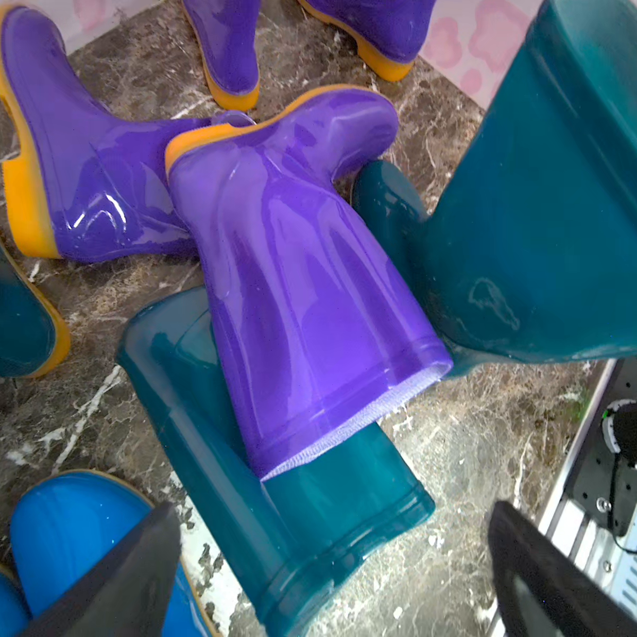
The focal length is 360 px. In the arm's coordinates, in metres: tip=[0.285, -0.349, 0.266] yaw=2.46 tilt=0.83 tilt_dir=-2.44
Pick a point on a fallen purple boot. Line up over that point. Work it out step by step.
Fallen purple boot: at (303, 309)
Spot straight below the gripper: (285, 478)
Offset right in the image ≈ 0.005 m
Offset up in the image ≈ 0.098 m
Image right, in the arm's axes = (cos(yaw), sin(yaw)) = (cos(2.46), sin(2.46)) = (-0.777, 0.630)
Image up, in the arm's axes = (-sin(yaw), cos(yaw)) = (-0.630, -0.777)
Move = offset right * image right + offset up * image up = 0.005 * (-0.777, 0.630) + 0.098 * (-0.630, -0.777) = (-0.066, -0.073) m
New position = tip + move = (0.285, -0.349) + (-0.066, -0.073) = (0.219, -0.422) m
Distance to move = sqrt((-0.066)^2 + (-0.073)^2) = 0.098 m
Lined up to begin with (within 0.02 m)? 0.098 >= 0.02, so no
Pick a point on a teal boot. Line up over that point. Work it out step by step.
Teal boot: at (177, 397)
Spot straight below the gripper: (285, 478)
Offset right in the image ≈ -0.071 m
Offset up in the image ≈ 0.045 m
Image right, in the arm's axes = (cos(yaw), sin(yaw)) = (cos(2.46), sin(2.46)) = (-0.777, 0.630)
Image up, in the arm's axes = (-sin(yaw), cos(yaw)) = (-0.630, -0.777)
Move = offset right * image right + offset up * image up = -0.071 * (-0.777, 0.630) + 0.045 * (-0.630, -0.777) = (0.027, -0.080) m
New position = tip + move = (0.285, -0.349) + (0.027, -0.080) = (0.312, -0.429) m
Distance to move = sqrt(0.027^2 + (-0.080)^2) = 0.084 m
Lined up to begin with (within 0.02 m)? 0.084 >= 0.02, so no
